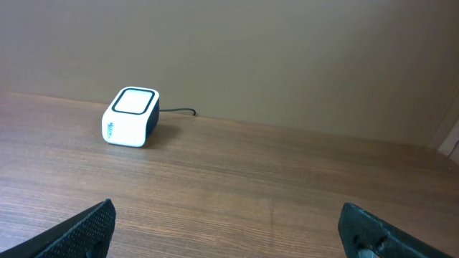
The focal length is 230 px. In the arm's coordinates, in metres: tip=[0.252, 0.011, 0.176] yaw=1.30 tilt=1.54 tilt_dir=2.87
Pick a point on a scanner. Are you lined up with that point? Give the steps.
Scanner: at (130, 116)
Going straight down, the gripper lands: below the picture
Gap right in the picture ~ -0.179 m
Gap up in the picture ~ 0.347 m
Picture right, in the arm's axes = (cos(yaw), sin(yaw)) = (cos(1.30), sin(1.30)) = (0.267, 0.964)
Picture up, in the arm's axes = (-sin(yaw), cos(yaw)) = (-0.964, 0.267)
Move = gap right * picture right + gap up * picture up = -0.179 * (0.267, 0.964) + 0.347 * (-0.964, 0.267) = (-0.382, -0.080) m
Target = tip + move = (0.252, 0.011) + (-0.382, -0.080) = (-0.130, -0.069) m
Length of the move = sqrt((-0.382)**2 + (-0.080)**2) = 0.390 m
Lined up (within 0.02 m)? 0.390 >= 0.02, so no
